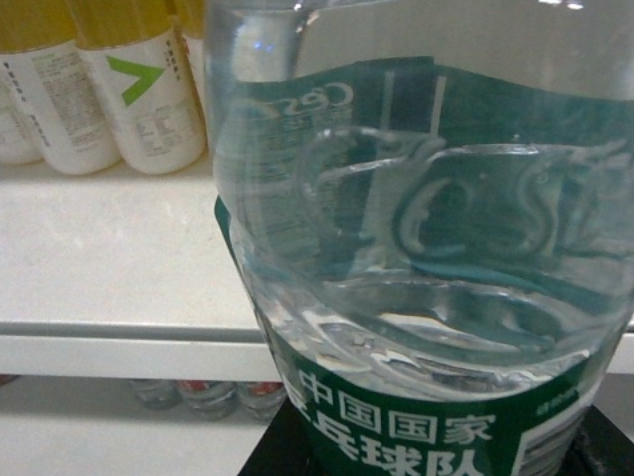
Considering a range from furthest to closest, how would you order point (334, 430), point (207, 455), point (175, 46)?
point (207, 455)
point (175, 46)
point (334, 430)

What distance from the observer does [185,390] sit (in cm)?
61.7

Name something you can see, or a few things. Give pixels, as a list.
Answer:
- green wrap label [453, 242]
- white shelf [80, 267]

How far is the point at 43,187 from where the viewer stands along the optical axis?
1.429ft

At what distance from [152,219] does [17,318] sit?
10.0 centimetres

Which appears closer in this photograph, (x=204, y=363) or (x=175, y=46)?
(x=204, y=363)

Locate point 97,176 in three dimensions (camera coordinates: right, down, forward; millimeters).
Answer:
(-171, -48, 435)

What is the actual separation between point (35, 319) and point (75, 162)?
151 millimetres

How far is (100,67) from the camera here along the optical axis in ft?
1.181

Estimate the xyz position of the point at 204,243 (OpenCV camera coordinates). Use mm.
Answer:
(-71, 4, 345)

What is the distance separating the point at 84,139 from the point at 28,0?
0.327ft

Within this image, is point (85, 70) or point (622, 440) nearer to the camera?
point (622, 440)

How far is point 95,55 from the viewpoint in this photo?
354 mm

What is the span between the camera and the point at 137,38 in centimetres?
35.1

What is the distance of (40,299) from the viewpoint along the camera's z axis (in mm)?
332

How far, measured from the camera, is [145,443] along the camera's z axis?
1.853 ft

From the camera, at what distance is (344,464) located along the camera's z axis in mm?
67

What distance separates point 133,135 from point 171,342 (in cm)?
17.0
